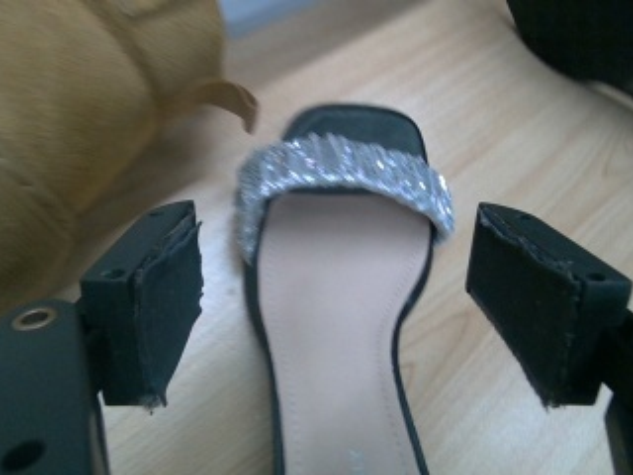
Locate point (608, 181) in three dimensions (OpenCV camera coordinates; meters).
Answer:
(0.177, -0.034, 0.263)

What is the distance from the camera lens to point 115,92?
14.0 centimetres

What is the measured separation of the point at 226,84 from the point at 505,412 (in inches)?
7.29

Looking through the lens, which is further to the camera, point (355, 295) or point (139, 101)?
point (355, 295)

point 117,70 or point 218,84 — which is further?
point 218,84

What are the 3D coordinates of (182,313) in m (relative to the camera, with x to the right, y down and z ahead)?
(-0.029, 0.017, 0.094)

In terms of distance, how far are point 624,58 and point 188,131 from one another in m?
0.258

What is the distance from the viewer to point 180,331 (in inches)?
3.66

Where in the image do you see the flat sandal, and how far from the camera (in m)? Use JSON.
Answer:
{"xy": [339, 297], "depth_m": 0.175}

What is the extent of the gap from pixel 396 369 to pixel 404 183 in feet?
0.240

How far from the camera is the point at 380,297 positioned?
0.180 meters

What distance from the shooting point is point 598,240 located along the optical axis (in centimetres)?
24.3

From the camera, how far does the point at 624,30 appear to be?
24.8 centimetres

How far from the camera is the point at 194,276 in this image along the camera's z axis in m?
0.102

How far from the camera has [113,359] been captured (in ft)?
0.245

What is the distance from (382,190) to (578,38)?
0.196 metres

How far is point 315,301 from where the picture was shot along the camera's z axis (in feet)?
0.564

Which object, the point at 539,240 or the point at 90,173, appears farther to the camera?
the point at 90,173
